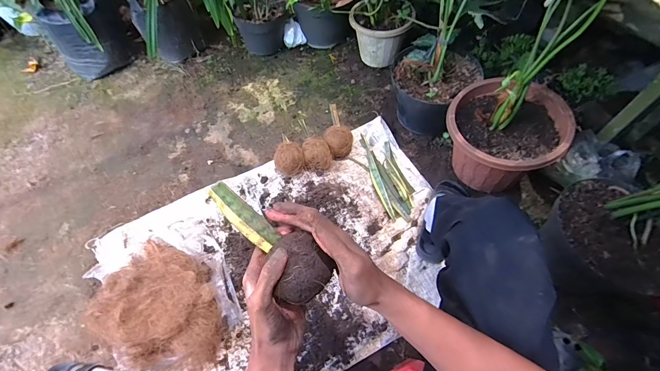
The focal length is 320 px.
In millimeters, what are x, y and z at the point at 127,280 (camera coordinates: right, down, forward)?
(-500, 235, 780)

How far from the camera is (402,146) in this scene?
1.07 m

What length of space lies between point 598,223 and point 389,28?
88.6 centimetres

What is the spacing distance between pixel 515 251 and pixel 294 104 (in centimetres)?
96.5

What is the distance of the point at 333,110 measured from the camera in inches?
41.69

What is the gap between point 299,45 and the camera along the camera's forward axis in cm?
136.9

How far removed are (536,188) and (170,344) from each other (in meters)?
1.07

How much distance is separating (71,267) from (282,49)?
107.5 cm

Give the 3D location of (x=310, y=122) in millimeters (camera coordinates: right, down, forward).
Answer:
(-69, -228, 1148)

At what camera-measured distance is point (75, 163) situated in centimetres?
107.5

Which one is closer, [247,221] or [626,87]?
[247,221]

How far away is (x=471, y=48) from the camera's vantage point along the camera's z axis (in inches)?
52.60

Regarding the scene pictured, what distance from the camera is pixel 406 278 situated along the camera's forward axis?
833 millimetres

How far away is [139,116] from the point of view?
46.19 inches

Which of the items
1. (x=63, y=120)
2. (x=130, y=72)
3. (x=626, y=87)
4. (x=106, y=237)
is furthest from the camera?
(x=130, y=72)

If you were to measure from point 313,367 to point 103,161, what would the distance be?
95.0 cm

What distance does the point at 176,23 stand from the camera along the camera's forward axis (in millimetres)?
1210

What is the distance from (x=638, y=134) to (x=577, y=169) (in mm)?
332

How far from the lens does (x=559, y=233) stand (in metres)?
0.70

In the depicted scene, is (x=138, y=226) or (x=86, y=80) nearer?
(x=138, y=226)

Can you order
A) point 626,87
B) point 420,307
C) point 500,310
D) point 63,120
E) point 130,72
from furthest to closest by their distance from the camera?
1. point 130,72
2. point 63,120
3. point 626,87
4. point 500,310
5. point 420,307

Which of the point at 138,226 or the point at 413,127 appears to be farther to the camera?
the point at 413,127

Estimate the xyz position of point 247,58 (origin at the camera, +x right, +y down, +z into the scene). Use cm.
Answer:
(-34.9, -53.8, 133.9)
